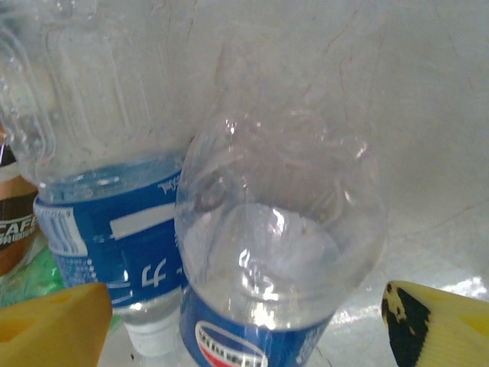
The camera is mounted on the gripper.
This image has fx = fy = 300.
Say the move that gets the fingers lined up with the label near x=116, y=241.
(a) left 0.05 m, up 0.01 m (b) right 0.05 m, up 0.01 m
a
Can you tell me how I should move the hand, sideways, vertically and forward or back, to get to the blue-capped bottle near x=280, y=223? (Unit: m) No need to be exact.
Right 0.01 m, up 0.01 m, forward 0.03 m
Determine the axial distance between the fingertips and the brown bottle near x=17, y=193.
(a) 0.09 m (b) 0.16 m (c) 0.27 m
a
Am I to the right of the brown bottle near x=17, y=193, meaning I should slide left?
(a) Yes (b) No
a
